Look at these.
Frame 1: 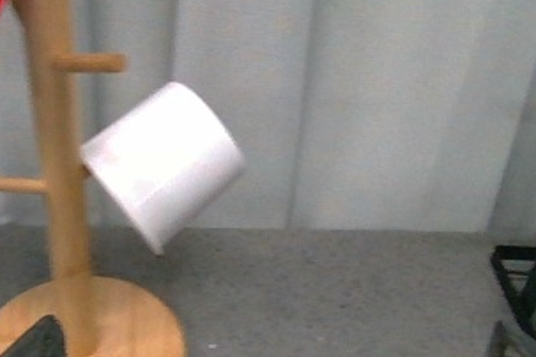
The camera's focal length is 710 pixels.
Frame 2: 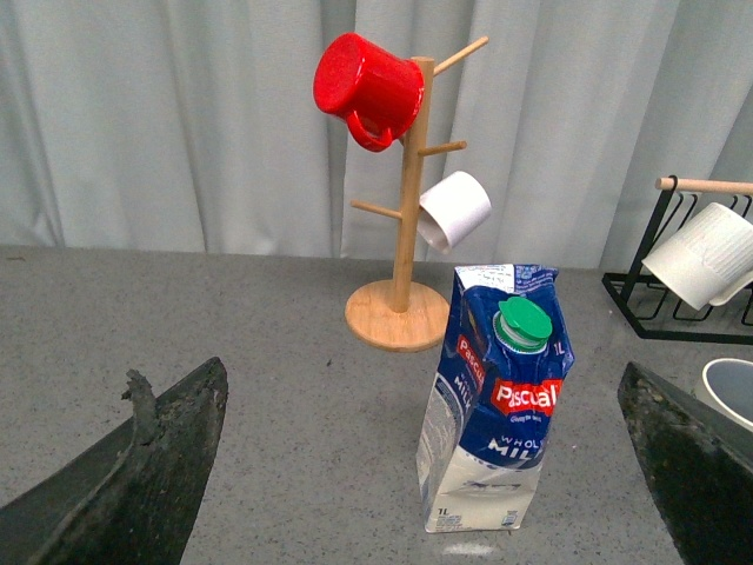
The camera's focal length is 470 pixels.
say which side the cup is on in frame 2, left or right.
right

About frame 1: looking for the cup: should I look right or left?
left

